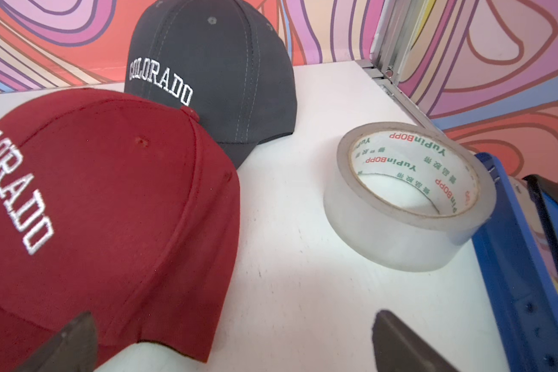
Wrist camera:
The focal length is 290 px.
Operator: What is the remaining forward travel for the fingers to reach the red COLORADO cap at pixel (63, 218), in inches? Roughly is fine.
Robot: 2 inches
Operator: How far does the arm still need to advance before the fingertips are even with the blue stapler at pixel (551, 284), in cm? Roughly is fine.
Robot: 5 centimeters
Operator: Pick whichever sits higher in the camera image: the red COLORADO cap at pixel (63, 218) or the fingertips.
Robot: the red COLORADO cap at pixel (63, 218)
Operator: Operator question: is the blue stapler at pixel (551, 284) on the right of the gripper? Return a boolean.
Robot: true
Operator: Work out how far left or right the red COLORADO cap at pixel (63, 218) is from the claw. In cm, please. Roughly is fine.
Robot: 9 centimeters left
